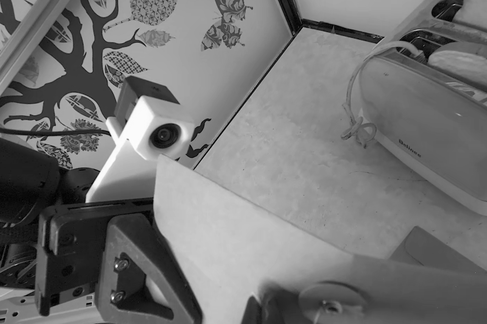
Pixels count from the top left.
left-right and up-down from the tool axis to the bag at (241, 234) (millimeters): 9 to the left; 21 up
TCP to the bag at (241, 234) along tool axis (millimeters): 18
